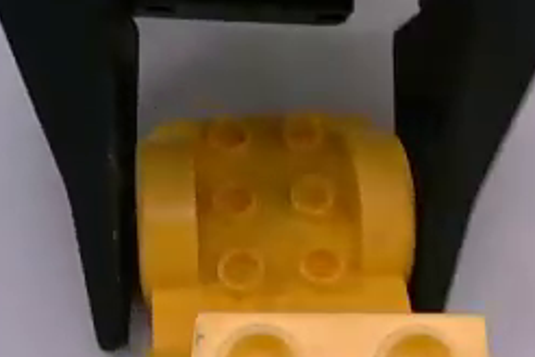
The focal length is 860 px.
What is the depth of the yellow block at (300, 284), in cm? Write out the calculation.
True size ≈ 4.9 cm
Opposite edges: (143, 288), (404, 283)
Size in pixels = sqrt((404 - 143)^2 + (288 - 283)^2) = 261 px
Depth = focal length * true size / size in pixels = 860 * 4.9 / 261 = 16.1 cm
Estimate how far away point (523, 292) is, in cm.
20.2
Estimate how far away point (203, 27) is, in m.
0.237
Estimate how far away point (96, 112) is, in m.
0.152
